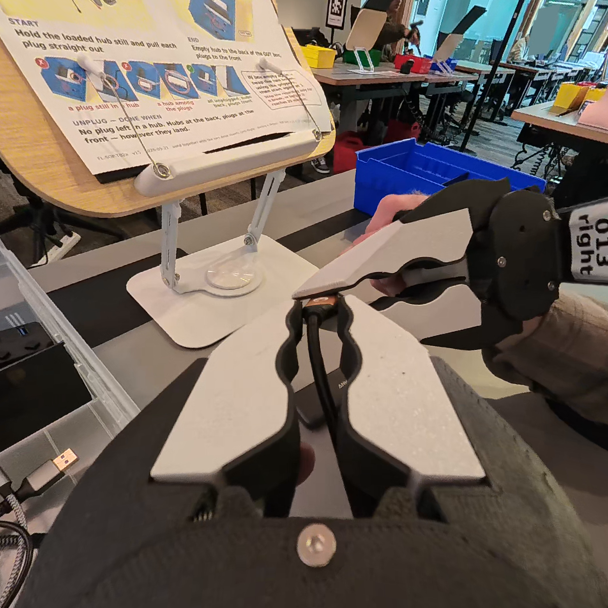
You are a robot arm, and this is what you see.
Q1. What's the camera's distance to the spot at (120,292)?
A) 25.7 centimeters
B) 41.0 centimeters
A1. B) 41.0 centimeters

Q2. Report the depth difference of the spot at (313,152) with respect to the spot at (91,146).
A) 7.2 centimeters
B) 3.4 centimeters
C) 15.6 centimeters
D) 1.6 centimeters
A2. C) 15.6 centimeters

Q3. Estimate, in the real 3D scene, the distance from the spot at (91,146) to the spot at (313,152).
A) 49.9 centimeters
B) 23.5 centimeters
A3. B) 23.5 centimeters

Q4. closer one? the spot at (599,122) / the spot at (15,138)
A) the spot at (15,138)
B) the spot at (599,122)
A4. A) the spot at (15,138)

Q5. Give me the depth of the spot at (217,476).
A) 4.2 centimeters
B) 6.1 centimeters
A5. B) 6.1 centimeters

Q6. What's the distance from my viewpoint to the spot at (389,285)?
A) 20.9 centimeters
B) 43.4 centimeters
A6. A) 20.9 centimeters

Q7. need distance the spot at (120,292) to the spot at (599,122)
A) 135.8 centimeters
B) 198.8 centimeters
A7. B) 198.8 centimeters

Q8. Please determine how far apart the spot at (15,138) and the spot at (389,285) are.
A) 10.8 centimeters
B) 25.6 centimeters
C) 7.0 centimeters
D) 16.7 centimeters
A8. B) 25.6 centimeters

